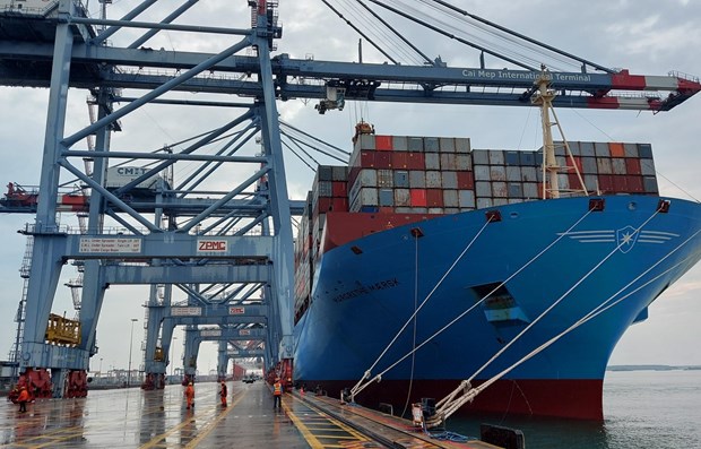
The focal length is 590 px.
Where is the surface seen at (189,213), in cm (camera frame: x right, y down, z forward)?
(-1204, -84, 4406)

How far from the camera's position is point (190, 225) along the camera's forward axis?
25.9 meters

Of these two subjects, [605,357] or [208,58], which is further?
[208,58]

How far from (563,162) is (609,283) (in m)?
11.2

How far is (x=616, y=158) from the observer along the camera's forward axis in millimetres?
26422

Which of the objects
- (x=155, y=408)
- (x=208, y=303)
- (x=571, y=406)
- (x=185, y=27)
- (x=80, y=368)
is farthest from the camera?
(x=208, y=303)

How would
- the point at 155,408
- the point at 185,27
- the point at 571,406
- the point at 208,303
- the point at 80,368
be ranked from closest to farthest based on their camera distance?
the point at 571,406
the point at 155,408
the point at 185,27
the point at 80,368
the point at 208,303

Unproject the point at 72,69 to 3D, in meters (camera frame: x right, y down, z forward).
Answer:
(-13.73, -7.66, 29.17)

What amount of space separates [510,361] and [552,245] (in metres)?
3.69

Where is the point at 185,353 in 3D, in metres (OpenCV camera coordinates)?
(-21.74, 17.03, 77.94)

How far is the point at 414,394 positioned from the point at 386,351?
173cm

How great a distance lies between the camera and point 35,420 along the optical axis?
58.0 ft

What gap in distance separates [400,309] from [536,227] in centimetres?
516

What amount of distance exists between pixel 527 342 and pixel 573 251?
9.53 ft

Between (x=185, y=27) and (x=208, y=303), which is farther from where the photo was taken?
(x=208, y=303)

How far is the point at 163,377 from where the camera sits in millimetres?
60531

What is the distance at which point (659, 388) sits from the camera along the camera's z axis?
2778 inches

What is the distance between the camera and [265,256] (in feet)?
86.1

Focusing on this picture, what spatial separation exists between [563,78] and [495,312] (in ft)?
54.2

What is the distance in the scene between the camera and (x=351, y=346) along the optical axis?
23344 mm

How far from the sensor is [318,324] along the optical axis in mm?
27531

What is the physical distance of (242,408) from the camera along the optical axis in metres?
21.3

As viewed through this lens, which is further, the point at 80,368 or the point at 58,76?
the point at 80,368
